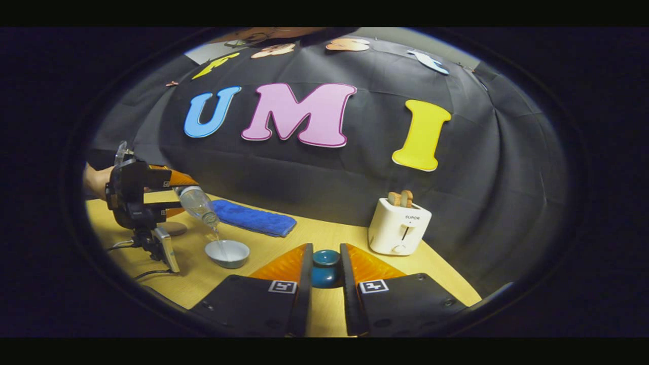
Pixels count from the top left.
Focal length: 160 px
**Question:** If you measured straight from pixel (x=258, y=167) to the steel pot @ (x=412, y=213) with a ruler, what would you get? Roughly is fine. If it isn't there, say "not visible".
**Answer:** not visible

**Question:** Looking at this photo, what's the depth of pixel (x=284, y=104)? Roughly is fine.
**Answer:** Looking through the camera, pixel (x=284, y=104) is about 17 in away.

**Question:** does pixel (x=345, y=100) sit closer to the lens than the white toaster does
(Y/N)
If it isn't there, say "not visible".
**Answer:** N.

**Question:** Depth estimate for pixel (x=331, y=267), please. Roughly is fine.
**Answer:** The camera is separated from pixel (x=331, y=267) by 5 in.

